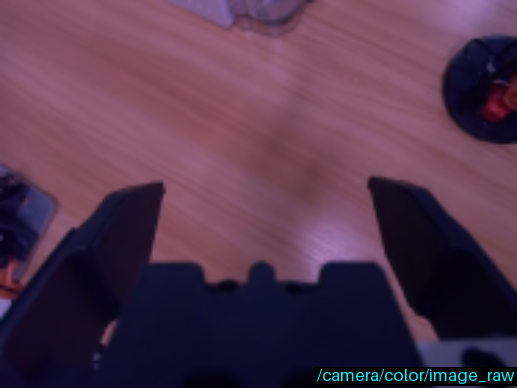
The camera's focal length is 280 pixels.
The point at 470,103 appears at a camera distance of 27.2 cm.
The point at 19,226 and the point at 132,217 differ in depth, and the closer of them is the point at 132,217.
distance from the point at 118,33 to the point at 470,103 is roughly 39.6 cm
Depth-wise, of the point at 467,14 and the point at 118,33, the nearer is the point at 467,14.
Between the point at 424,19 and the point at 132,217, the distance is 34.9 cm.
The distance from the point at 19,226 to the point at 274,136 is 30.8 cm.
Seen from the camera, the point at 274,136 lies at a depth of 30.5 cm.
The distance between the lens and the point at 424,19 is 29.1 cm.
